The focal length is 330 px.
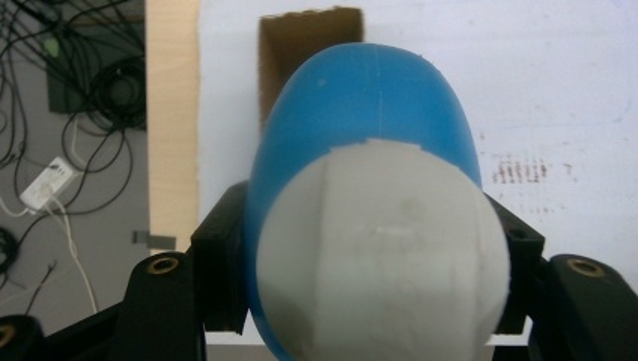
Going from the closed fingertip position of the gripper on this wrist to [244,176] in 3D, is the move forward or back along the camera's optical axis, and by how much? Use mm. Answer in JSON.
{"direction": "forward", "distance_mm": 353}

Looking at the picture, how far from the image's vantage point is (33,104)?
1.215 m

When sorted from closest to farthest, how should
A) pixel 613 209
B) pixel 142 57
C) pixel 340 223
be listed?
pixel 340 223, pixel 613 209, pixel 142 57

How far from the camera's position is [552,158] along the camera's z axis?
0.458 m

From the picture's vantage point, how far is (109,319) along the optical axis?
0.218 feet

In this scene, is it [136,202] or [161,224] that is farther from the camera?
[136,202]

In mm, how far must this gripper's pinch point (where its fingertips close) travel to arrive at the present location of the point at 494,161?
425

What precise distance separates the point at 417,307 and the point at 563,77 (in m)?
0.547

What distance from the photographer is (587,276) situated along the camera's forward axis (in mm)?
67

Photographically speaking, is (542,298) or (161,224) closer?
(542,298)

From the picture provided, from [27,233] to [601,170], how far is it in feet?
5.620

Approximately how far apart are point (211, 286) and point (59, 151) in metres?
1.493

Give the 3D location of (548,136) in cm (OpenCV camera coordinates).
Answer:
(32.7, -6.3, 45.8)

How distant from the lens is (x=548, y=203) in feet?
1.503

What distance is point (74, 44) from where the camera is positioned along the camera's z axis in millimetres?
1190

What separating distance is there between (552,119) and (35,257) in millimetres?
1663

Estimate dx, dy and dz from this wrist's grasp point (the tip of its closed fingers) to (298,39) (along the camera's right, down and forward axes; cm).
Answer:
(-2.9, -14.4, 20.5)

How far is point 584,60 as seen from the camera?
45.4 centimetres

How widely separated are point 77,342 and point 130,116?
52.39 inches

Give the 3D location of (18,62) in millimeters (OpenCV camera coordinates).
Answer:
(-1109, -439, 1203)

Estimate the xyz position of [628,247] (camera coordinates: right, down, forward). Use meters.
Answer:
(0.434, 0.093, 0.452)

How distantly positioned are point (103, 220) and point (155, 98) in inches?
38.22

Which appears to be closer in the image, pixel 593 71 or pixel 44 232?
pixel 593 71

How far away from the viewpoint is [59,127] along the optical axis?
1.216 meters

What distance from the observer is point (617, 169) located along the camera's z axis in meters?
0.453

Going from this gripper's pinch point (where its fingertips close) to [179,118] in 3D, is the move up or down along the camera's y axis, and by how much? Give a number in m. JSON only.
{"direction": "up", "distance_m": 0.099}

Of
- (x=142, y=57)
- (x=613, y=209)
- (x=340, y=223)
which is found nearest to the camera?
(x=340, y=223)
